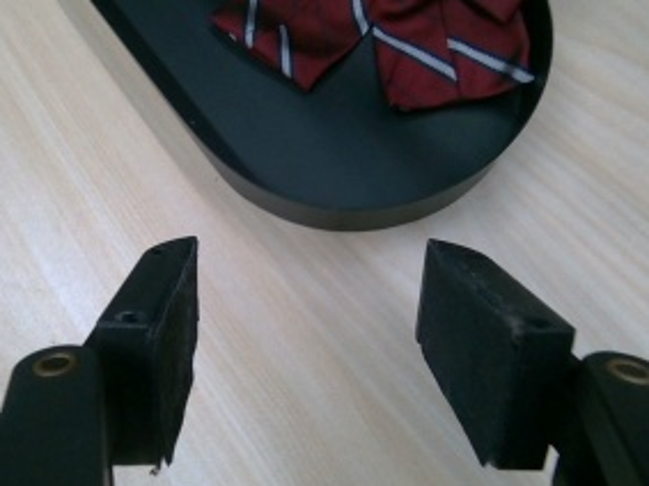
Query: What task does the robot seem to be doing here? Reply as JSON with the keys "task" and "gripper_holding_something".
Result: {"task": "probably picking up a cloth item from a tray or placing it there", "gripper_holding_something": false}
Query: Work out which of the surface at <624, 315> and the surface at <464, 397> is closer to the camera.
Result: The surface at <464, 397>.
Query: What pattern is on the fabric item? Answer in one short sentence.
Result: It has pale diagonal stripes edged in dark blue on a dark red background.
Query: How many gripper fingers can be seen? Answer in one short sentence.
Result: Two gripper fingers can be seen.
